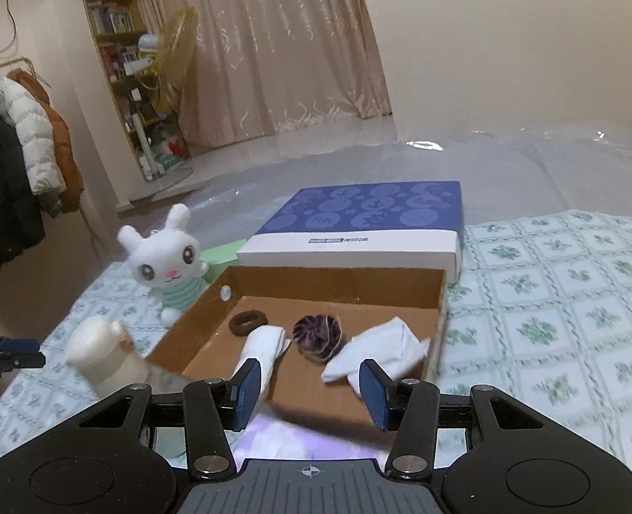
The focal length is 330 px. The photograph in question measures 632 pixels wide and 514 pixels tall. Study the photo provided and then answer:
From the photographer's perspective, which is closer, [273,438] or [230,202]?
[273,438]

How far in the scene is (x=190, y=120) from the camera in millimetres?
2063

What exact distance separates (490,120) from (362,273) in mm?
1003

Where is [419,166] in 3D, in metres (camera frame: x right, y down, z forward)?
(0.280, -0.248, 0.865)

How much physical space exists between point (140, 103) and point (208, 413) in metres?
1.908

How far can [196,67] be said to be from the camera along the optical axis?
6.092 ft

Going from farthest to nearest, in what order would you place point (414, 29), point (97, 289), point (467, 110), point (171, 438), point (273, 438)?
point (467, 110), point (414, 29), point (97, 289), point (171, 438), point (273, 438)

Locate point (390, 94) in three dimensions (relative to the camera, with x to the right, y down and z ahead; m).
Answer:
(0.272, -0.596, 1.112)

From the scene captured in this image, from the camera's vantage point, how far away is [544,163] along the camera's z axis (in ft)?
2.407

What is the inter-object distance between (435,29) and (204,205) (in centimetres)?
100.0

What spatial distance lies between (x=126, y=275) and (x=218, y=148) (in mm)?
1639

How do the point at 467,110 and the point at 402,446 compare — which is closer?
the point at 402,446

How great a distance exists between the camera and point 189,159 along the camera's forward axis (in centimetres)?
211.8

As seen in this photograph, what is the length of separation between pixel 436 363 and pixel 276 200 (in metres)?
0.635

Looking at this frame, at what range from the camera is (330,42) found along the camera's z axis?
65.08 inches

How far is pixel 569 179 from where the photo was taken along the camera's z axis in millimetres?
627

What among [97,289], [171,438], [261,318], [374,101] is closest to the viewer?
[171,438]

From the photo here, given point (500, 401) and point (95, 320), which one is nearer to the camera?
point (500, 401)

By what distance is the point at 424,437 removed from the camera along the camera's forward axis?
0.063 m

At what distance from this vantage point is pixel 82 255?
144.3 centimetres

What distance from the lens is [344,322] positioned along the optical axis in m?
0.445

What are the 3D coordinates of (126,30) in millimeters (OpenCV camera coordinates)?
(-1240, -1549, 1615)

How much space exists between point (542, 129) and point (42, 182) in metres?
1.772
